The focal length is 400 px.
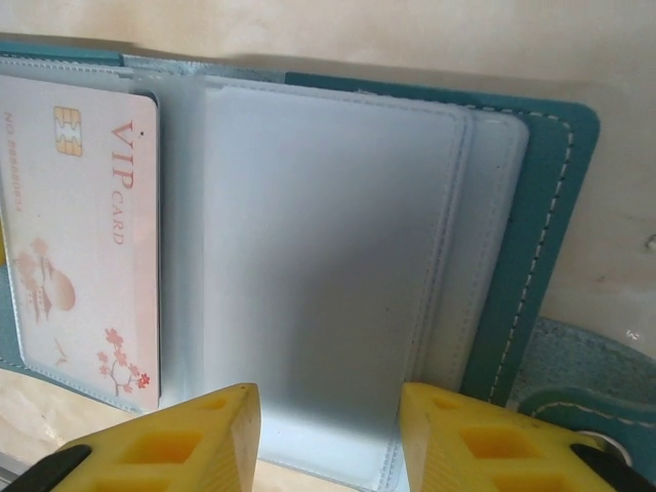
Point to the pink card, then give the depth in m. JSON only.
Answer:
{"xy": [87, 236], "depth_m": 0.110}

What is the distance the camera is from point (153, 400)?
0.12 metres

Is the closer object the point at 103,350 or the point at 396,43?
the point at 396,43

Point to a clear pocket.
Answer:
(328, 257)

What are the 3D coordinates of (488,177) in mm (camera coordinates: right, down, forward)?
(31, -14, 77)

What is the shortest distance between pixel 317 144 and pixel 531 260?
0.05 metres

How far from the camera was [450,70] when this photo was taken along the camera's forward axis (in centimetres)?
7.6

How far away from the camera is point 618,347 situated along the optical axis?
8.0cm

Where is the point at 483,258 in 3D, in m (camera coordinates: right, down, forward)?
(0.032, 0.002, 0.082)

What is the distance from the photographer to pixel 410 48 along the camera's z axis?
7.7cm

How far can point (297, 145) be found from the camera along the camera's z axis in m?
0.09

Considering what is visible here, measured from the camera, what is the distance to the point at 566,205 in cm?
7.5

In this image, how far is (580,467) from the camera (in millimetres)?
57

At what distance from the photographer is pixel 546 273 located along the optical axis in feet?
0.26

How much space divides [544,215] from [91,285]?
11.6cm

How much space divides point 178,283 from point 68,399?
84mm

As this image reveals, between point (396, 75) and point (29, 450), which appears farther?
point (29, 450)

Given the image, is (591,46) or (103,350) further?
(103,350)

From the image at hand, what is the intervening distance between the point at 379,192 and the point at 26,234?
0.11m
